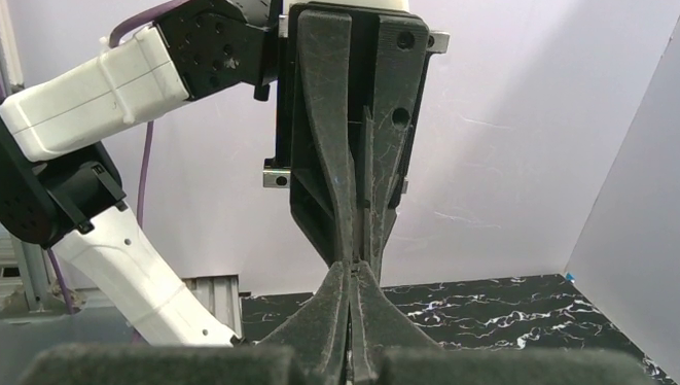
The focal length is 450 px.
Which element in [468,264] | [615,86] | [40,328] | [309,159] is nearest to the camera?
[309,159]

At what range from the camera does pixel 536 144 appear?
82.9 centimetres

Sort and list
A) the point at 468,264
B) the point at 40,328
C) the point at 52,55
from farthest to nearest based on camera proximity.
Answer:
1. the point at 468,264
2. the point at 40,328
3. the point at 52,55

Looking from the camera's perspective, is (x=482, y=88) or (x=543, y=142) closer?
(x=482, y=88)

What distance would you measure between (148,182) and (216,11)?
48.0cm

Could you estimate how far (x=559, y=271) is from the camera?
3.284ft

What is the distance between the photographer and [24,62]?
0.587m

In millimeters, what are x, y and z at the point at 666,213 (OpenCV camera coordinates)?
(586, 38, 773)

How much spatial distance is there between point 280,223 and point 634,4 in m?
0.701

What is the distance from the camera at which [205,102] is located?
659 millimetres

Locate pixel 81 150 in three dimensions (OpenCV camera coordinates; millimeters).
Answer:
(-233, -37, 411)

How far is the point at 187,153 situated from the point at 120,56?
0.378 m

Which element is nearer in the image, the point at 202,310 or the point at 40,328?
the point at 202,310

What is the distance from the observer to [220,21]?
0.281 metres

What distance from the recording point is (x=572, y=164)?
34.17 inches

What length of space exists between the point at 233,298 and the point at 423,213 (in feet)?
1.250

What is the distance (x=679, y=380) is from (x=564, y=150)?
0.446m

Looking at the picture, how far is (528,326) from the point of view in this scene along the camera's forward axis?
2.620 feet

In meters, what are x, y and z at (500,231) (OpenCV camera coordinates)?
(0.333, 0.080, 0.911)

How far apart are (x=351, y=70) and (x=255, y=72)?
0.355 feet

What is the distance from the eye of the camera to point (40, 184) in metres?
0.383

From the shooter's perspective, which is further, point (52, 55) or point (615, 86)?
point (615, 86)

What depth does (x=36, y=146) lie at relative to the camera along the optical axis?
370mm
